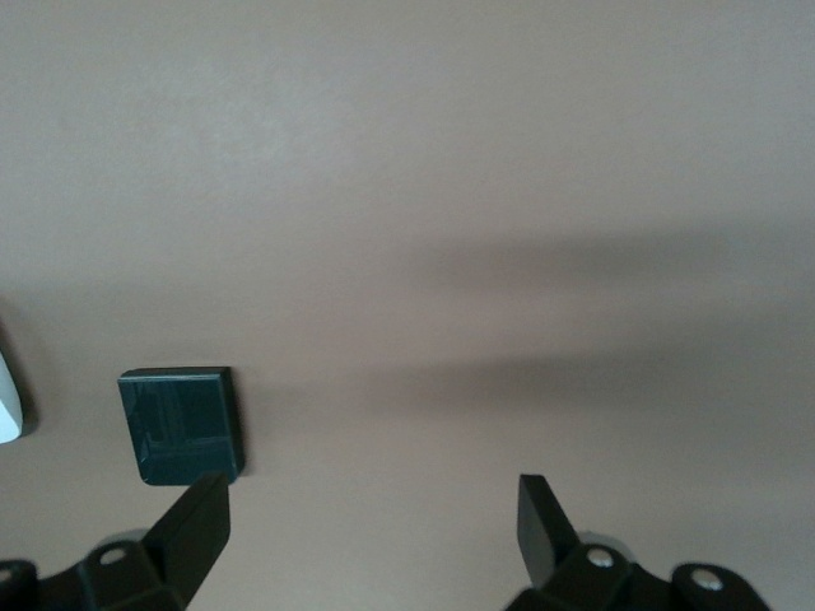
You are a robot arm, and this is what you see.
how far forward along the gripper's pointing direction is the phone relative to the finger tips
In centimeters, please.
16.3 cm
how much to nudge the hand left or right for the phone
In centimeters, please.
left: 14.4 cm
